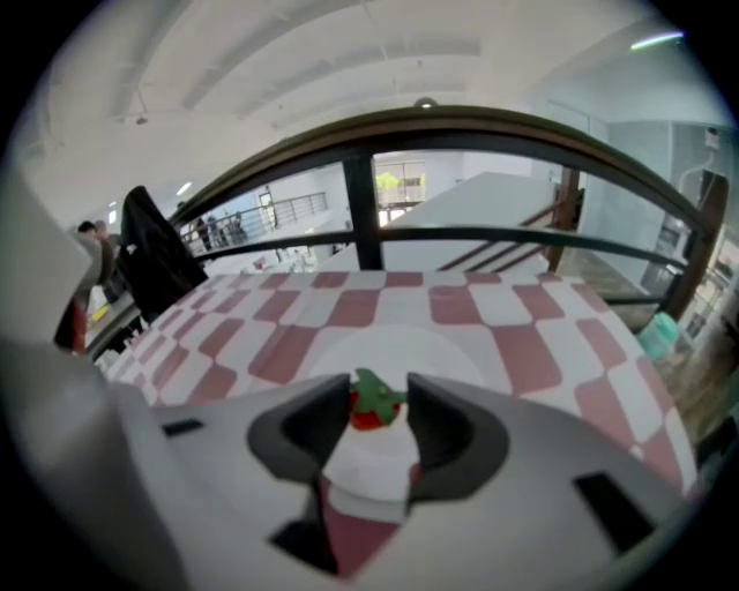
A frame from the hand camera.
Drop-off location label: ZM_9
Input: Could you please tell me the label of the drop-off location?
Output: ZM_9
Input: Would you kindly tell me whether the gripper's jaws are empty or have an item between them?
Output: An item is between them
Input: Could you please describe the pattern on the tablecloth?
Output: The tablecloth has a checkered pattern of white and dull red.
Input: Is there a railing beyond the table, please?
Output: Yes, there is.
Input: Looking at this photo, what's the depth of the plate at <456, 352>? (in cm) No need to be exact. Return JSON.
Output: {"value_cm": 15}
